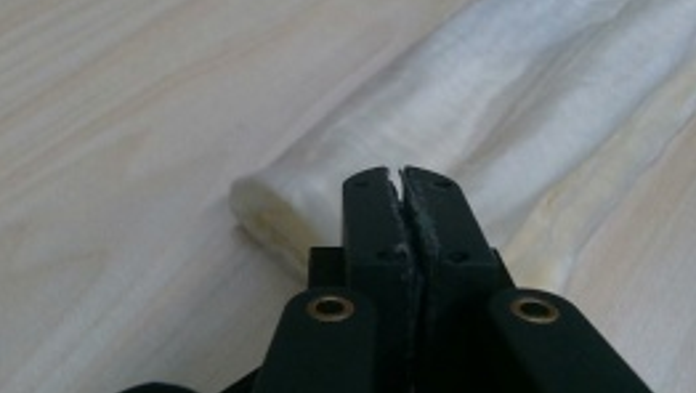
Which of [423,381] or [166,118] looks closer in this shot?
[423,381]

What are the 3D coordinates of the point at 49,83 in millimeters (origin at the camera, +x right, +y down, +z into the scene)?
(-90, -34, 171)

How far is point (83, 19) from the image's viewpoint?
0.184 metres

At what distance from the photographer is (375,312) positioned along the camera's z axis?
7.3 cm

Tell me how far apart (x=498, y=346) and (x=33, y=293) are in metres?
0.122

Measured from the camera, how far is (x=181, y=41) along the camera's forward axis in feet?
0.606

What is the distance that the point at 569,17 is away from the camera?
190 millimetres

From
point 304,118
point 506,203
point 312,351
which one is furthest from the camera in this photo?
point 304,118

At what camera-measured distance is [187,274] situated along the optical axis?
0.151 meters

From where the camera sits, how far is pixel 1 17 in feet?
0.592

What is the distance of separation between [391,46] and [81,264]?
0.117 meters

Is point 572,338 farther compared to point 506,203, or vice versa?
point 506,203

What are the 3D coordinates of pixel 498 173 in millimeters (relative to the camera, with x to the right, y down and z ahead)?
(40, -6, 154)

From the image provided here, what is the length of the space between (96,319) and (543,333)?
11.4 cm

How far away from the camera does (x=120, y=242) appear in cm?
15.2

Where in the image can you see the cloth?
(580,49)

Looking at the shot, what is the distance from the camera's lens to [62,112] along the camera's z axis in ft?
0.549

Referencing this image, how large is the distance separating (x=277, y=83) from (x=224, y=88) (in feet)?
0.054
